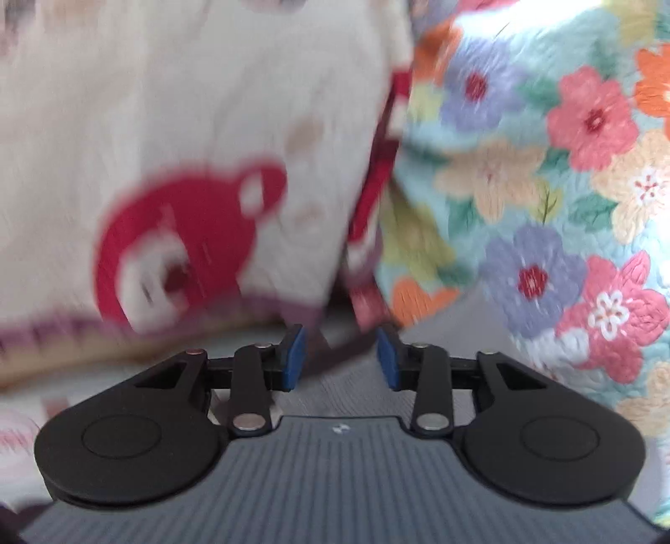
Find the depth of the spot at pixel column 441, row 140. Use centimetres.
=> 35.9 cm
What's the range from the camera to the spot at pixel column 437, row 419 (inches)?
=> 2.4 in
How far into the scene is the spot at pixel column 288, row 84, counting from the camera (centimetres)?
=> 24.7 cm
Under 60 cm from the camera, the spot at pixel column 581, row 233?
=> yes
